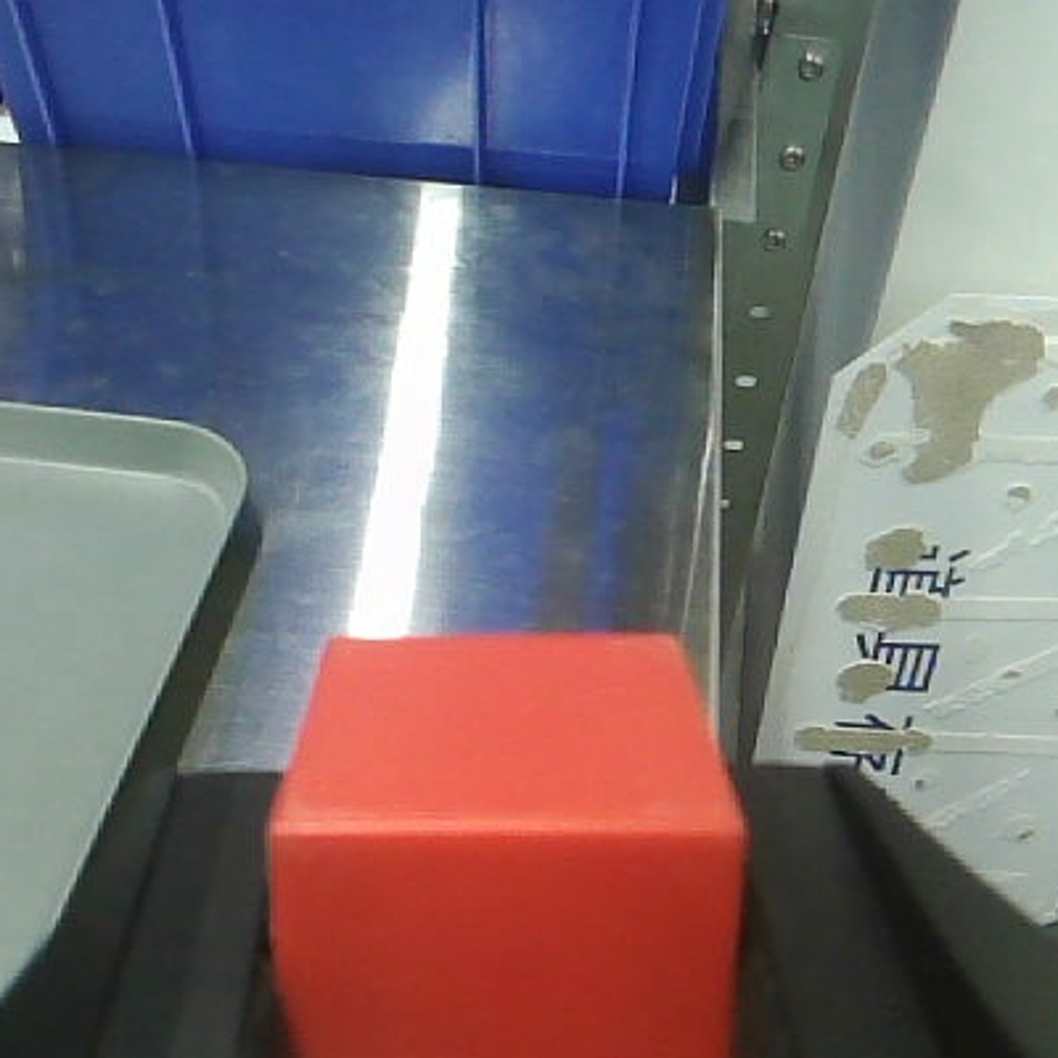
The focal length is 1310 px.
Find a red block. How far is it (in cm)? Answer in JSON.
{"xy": [509, 837], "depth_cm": 8.6}
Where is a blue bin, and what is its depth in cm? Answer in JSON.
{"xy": [456, 46], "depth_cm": 55.2}
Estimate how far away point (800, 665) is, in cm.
98.8
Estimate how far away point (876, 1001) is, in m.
0.082
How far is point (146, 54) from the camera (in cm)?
57.4
